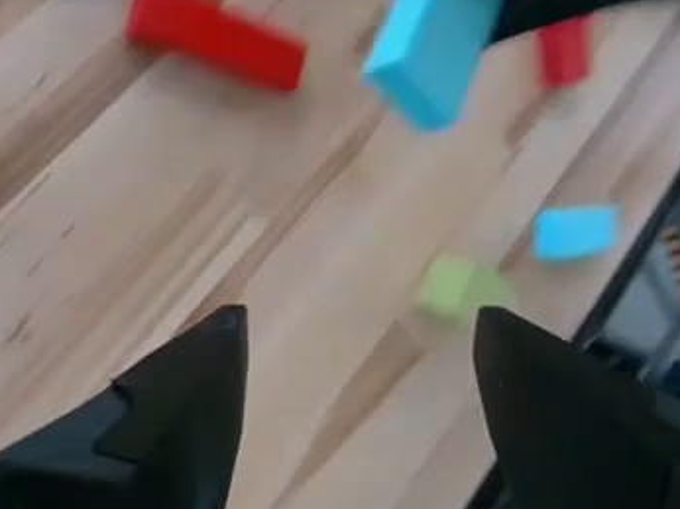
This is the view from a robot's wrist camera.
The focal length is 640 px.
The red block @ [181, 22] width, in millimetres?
23 mm.
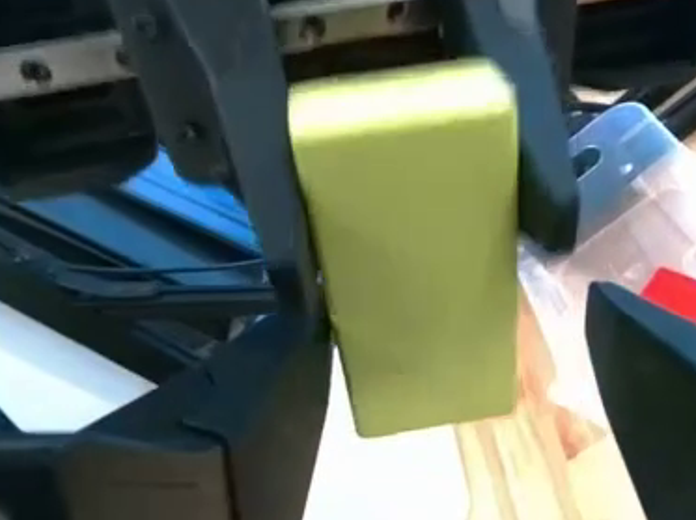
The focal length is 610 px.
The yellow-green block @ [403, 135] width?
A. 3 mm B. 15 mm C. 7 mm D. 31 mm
D. 31 mm
